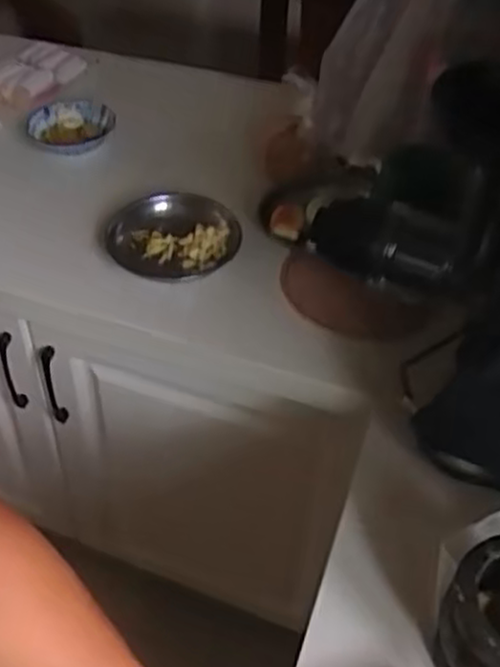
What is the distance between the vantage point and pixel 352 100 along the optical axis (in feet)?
3.236

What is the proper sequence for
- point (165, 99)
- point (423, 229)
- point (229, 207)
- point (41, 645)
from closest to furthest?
point (41, 645) < point (423, 229) < point (229, 207) < point (165, 99)

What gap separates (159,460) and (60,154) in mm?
445

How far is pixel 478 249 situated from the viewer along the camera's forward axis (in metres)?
0.701

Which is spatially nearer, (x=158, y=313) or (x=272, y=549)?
(x=158, y=313)

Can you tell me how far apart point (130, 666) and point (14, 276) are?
0.600 m

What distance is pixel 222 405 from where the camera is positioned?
2.987 feet

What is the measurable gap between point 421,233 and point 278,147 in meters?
0.362

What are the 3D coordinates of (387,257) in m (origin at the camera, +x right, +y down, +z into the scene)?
(0.117, -0.066, 0.670)

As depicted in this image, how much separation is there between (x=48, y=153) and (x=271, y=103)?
12.33 inches

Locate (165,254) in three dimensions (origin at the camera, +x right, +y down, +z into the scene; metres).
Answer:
(-0.100, -0.094, 0.882)

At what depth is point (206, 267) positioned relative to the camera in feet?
2.877

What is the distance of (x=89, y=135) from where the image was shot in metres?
1.028

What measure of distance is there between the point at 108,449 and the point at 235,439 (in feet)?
0.691

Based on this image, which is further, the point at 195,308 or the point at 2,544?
the point at 195,308

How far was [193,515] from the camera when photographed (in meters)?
1.107

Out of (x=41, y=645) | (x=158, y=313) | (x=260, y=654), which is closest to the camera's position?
(x=41, y=645)

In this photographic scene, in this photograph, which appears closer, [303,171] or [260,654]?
[303,171]

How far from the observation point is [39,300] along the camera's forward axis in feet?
2.737

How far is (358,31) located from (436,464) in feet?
1.692

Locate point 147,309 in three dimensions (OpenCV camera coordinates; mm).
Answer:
(-115, -27, 836)

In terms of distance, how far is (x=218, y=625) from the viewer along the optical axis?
1294mm

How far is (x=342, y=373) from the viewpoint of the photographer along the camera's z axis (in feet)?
2.542
